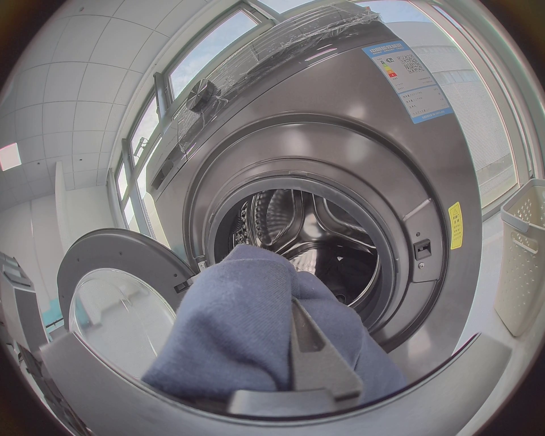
What's the camera's distance to the surface at (190, 146)? (in centimetres) Just the number. 22.6
Need to know the nearer one: the surface at (385, 240) or the surface at (147, 277). surface at (385, 240)
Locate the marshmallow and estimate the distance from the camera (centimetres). no marshmallow visible
